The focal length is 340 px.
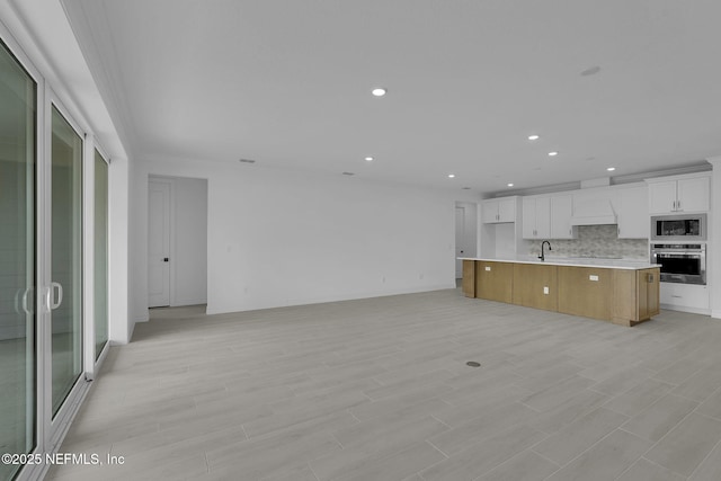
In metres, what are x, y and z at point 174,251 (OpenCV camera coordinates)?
(-3.74, 0.23, 6.75)

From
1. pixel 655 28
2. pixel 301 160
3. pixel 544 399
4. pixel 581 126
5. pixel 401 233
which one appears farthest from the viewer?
pixel 401 233

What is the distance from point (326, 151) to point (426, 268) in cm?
460

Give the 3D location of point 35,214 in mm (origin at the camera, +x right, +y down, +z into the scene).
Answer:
(-1873, -149, 1941)

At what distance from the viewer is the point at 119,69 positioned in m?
2.75

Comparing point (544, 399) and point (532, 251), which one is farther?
point (532, 251)

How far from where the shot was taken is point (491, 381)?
3061 mm

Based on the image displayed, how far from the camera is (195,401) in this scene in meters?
2.70

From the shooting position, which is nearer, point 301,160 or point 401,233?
point 301,160

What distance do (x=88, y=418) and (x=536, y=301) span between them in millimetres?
6602

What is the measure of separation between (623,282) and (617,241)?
2885 mm

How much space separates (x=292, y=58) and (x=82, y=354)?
3201mm

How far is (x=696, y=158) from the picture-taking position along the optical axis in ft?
18.3

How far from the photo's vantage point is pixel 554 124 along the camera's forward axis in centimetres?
399

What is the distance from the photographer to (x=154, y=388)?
9.65 ft

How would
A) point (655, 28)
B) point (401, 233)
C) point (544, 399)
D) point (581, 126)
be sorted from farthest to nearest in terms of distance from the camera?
point (401, 233)
point (581, 126)
point (544, 399)
point (655, 28)

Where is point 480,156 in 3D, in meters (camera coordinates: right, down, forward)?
(1.97, -1.39, 5.53)

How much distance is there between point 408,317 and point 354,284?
2126mm

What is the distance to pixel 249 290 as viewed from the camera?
6.28 metres

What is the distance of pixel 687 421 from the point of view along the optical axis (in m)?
2.37

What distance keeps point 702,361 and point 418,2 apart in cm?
452

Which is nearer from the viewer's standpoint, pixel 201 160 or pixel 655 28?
pixel 655 28

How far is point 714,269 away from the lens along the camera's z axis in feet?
18.1
